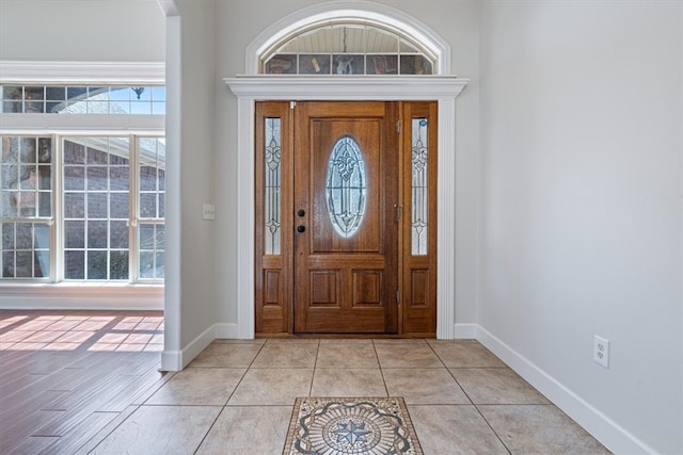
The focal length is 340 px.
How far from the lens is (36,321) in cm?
344

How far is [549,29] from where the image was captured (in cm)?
203

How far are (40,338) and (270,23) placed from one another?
346 centimetres

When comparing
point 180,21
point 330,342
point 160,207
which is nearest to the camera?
point 180,21

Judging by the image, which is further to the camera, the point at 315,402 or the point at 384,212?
the point at 384,212

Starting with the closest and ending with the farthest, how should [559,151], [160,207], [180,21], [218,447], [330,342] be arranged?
[218,447] → [559,151] → [180,21] → [330,342] → [160,207]

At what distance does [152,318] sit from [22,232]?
201cm

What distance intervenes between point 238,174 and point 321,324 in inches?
61.1

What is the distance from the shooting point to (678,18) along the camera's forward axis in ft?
4.14

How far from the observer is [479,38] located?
3.03 meters

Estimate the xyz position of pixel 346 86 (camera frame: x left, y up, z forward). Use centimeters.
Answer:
(-4, 124, 296)

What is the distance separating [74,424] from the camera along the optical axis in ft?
5.61

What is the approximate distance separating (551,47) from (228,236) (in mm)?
2737

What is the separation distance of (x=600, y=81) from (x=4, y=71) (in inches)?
219

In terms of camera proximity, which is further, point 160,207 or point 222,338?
point 160,207

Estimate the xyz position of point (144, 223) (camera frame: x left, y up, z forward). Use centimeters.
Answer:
(234, 5, 399)

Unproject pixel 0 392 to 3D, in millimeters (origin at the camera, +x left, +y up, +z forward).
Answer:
(2043, -991, 2012)

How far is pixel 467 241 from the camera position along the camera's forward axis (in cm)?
304

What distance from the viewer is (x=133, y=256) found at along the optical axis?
399cm

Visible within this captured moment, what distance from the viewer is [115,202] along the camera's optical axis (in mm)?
4000

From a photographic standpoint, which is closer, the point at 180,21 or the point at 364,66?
the point at 180,21

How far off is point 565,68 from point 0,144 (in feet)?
18.6

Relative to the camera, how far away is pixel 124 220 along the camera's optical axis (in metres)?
4.00
